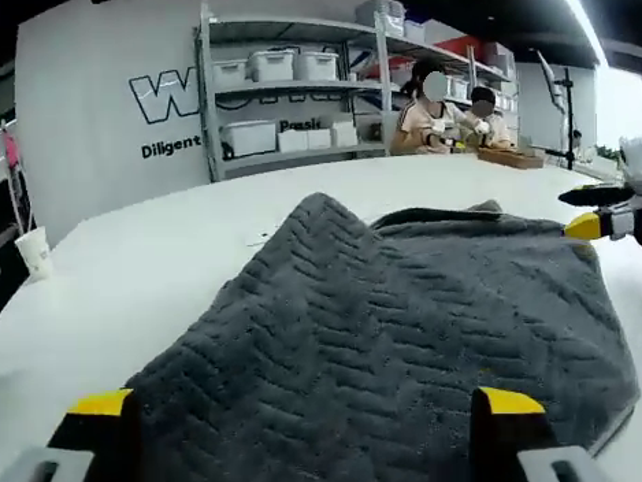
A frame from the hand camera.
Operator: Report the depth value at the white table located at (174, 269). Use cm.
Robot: 33.4 cm
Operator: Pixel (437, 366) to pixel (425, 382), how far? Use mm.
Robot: 16 mm
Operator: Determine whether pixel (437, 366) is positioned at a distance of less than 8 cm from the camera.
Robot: No
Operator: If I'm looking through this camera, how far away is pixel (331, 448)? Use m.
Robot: 0.121 m
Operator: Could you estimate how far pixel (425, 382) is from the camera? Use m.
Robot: 0.156 m
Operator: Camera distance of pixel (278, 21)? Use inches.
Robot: 68.9 in
